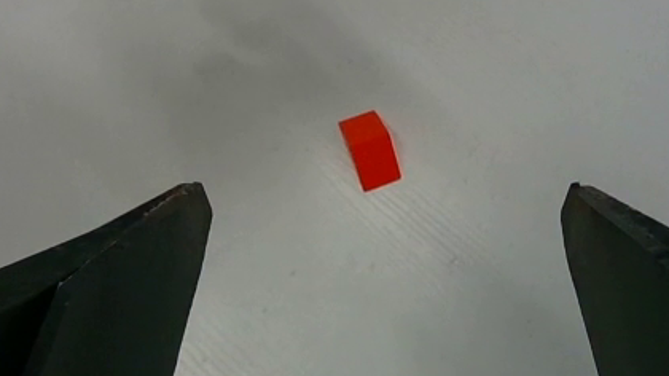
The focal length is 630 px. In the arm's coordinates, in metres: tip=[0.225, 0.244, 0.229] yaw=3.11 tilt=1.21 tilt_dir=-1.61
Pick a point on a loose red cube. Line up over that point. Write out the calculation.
Loose red cube: pixel (368, 150)
Going straight down, the gripper lands at: (384, 283)
Error right in the image ≈ -0.009 m
Error up in the image ≈ 0.075 m
Image right, in the arm's axes = (cos(yaw), sin(yaw)) = (cos(3.11), sin(3.11)) = (-1.000, 0.032)
Image up, in the arm's axes = (-sin(yaw), cos(yaw)) = (-0.032, -1.000)
Move = error right * image right + error up * image up = -0.009 * (-1.000, 0.032) + 0.075 * (-0.032, -1.000) = (0.007, -0.075) m
Goal = tip + move = (0.225, 0.244) + (0.007, -0.075) = (0.232, 0.169) m
Distance to move = sqrt(0.007^2 + (-0.075)^2) = 0.075 m
Lined up before the move (within 0.02 m)? 0.075 >= 0.02, so no
